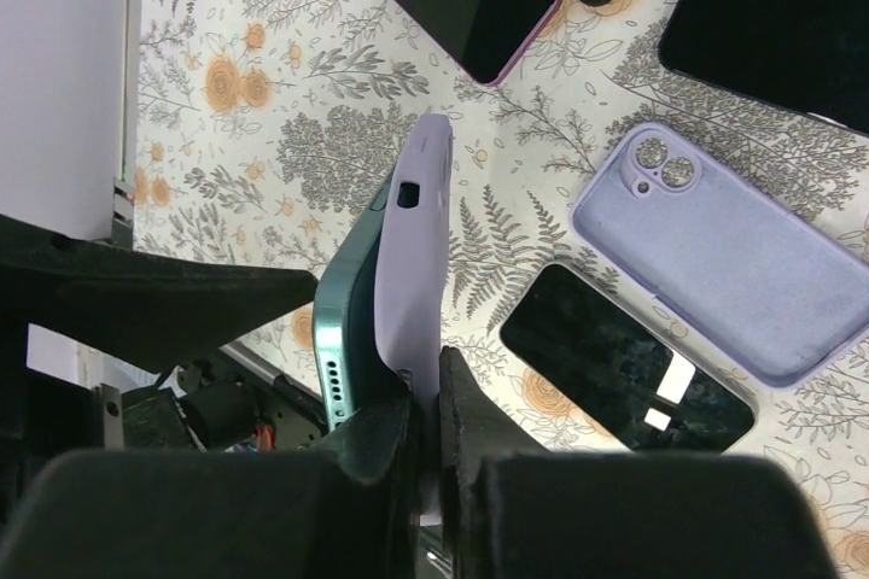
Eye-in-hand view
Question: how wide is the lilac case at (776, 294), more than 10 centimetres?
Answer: nope

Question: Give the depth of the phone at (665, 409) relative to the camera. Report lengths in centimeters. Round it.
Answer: roughly 31 centimetres

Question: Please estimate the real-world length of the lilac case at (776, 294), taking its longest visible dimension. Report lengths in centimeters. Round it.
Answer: roughly 15 centimetres

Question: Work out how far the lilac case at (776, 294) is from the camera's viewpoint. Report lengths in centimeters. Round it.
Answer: roughly 27 centimetres

